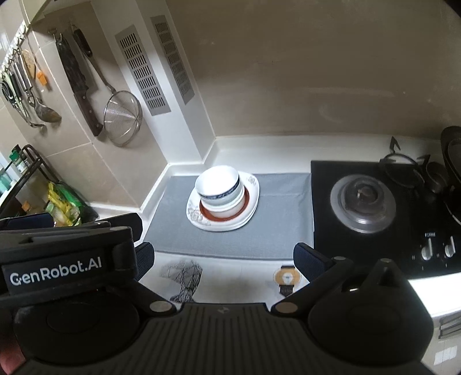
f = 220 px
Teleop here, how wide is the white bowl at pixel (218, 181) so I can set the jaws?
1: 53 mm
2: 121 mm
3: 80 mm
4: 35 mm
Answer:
2: 121 mm
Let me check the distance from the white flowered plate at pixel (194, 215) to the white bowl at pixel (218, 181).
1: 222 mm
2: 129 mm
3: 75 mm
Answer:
2: 129 mm
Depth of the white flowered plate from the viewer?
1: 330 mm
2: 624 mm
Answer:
2: 624 mm
